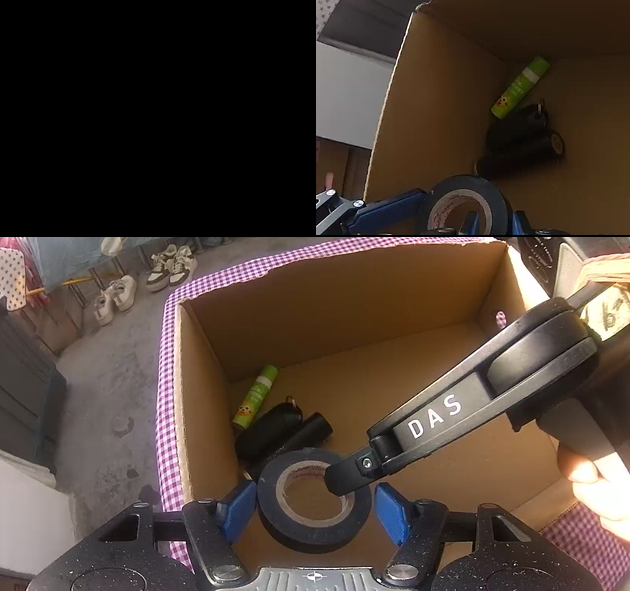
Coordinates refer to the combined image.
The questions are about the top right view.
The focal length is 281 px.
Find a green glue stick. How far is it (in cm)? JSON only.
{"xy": [521, 88], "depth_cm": 23.5}
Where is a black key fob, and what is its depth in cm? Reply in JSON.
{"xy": [519, 124], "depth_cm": 22.4}
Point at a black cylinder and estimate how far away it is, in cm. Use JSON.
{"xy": [524, 154], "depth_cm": 21.1}
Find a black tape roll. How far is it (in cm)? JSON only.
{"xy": [500, 211], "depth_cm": 13.6}
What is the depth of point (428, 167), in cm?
20.9
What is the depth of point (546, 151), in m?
0.202
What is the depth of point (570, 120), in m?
0.207
